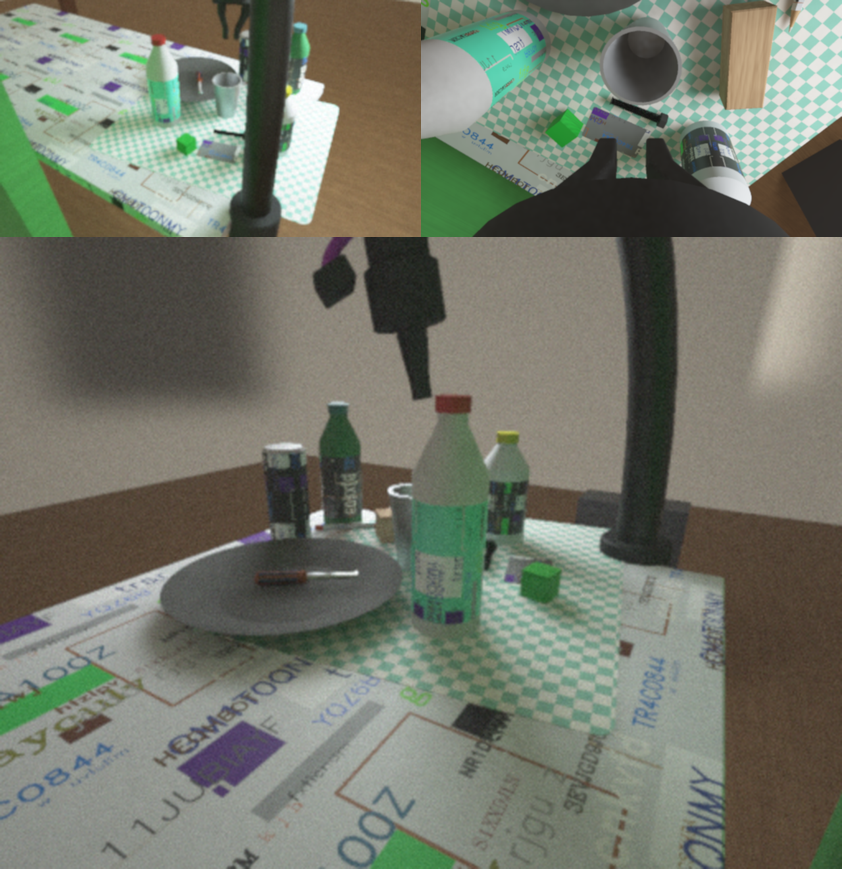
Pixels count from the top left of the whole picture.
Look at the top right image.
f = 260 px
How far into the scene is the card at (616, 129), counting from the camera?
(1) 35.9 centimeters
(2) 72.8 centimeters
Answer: (1) 35.9 centimeters
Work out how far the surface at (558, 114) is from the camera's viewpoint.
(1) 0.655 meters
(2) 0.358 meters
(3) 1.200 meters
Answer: (2) 0.358 meters
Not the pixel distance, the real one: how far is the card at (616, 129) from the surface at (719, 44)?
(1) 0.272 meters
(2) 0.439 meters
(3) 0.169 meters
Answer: (3) 0.169 meters
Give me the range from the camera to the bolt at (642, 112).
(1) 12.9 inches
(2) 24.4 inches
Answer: (1) 12.9 inches
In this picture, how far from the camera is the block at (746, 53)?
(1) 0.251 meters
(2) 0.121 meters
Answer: (1) 0.251 meters
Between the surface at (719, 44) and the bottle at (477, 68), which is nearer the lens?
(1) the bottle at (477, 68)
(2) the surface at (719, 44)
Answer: (1) the bottle at (477, 68)
